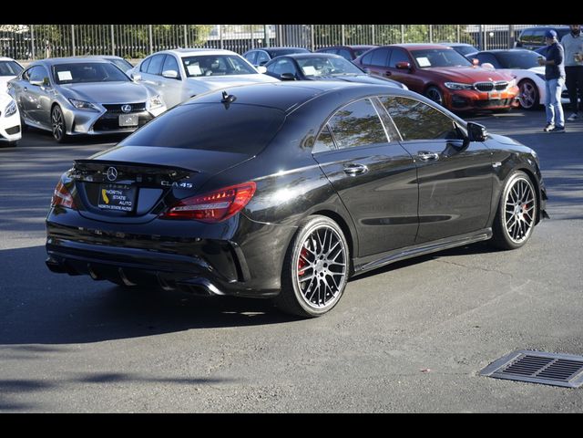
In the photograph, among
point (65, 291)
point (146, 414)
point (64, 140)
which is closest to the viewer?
point (146, 414)

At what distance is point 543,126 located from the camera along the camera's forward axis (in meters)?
19.7

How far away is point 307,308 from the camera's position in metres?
6.98

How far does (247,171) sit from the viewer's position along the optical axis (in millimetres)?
6824

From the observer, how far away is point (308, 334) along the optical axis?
6676mm

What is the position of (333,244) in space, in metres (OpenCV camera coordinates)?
(0.30, 0.18, 7.24)

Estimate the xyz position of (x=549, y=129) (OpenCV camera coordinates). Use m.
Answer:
(4.67, -1.62, 18.47)

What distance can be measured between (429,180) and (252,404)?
3.32 meters

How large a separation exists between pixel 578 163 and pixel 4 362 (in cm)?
1028

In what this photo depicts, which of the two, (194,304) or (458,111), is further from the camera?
(458,111)

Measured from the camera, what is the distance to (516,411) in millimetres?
5160

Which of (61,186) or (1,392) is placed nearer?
(1,392)

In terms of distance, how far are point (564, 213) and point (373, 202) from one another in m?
3.94

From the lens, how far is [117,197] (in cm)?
689

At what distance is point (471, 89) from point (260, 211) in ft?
52.9

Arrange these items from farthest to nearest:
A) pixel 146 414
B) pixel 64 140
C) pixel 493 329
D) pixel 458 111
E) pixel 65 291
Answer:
pixel 458 111 → pixel 64 140 → pixel 65 291 → pixel 493 329 → pixel 146 414

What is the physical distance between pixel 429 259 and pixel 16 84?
14319 mm

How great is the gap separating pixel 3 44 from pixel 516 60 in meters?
18.5

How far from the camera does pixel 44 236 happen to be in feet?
32.7

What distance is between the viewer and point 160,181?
6.74 meters

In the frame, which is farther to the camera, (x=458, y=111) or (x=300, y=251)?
(x=458, y=111)

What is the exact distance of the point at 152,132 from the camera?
7.60 meters

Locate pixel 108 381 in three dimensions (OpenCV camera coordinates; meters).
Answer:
(-1.03, 0.92, 5.75)
